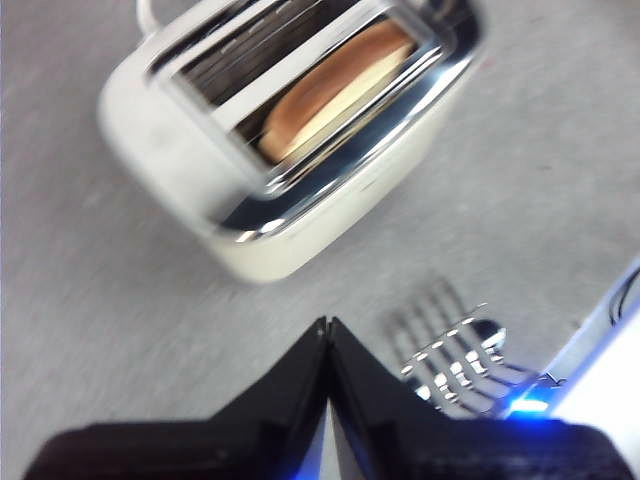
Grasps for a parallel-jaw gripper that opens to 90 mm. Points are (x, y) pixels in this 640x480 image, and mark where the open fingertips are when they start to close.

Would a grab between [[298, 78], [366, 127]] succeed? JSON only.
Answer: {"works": true}

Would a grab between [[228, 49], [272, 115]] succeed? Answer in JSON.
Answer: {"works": false, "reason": "misses"}

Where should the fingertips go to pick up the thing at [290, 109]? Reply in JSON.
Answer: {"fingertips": [[308, 69], [361, 133]]}

